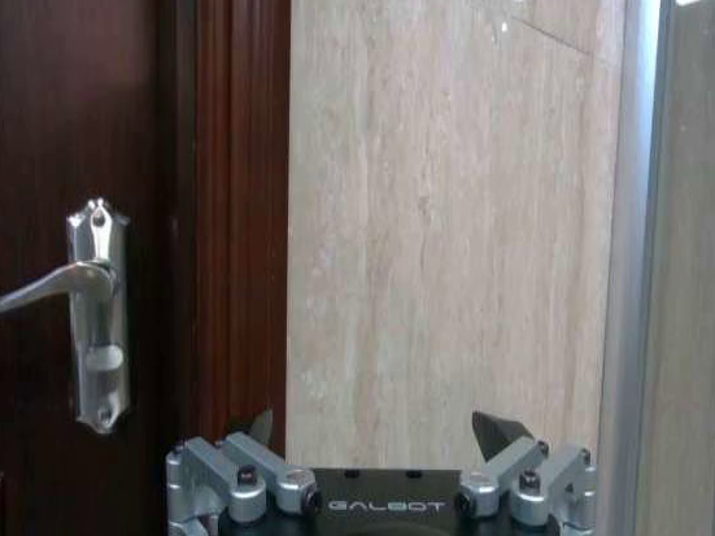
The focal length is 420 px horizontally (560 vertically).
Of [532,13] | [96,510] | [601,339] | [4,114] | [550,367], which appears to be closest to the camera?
[4,114]

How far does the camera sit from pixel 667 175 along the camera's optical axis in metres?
0.56

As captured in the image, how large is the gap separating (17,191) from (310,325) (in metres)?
0.24

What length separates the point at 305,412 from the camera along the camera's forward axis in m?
0.35

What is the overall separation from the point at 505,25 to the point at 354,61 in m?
0.19

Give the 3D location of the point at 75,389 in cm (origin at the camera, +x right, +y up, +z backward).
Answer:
(-23.0, -7.5, -33.3)

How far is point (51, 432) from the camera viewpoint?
32.9cm

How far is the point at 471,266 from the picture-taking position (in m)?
0.44

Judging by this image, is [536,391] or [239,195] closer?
[239,195]

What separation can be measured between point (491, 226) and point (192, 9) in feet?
1.05

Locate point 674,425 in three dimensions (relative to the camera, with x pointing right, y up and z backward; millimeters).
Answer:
(418, -156, -547)

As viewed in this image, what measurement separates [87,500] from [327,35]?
35.6 centimetres

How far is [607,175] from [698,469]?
11.94 inches

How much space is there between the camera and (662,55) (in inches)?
21.93

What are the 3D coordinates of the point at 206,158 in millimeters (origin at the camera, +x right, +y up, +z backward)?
(-107, 58, -296)

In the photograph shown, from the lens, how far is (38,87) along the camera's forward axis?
314 millimetres

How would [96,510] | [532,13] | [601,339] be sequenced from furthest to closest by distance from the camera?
[601,339] > [532,13] > [96,510]

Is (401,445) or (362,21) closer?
(362,21)

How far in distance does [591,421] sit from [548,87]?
13.89 inches

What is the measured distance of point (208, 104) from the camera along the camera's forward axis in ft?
0.97

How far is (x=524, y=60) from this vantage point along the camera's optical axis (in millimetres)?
465

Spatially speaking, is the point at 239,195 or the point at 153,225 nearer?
the point at 239,195

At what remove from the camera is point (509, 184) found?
1.521 feet
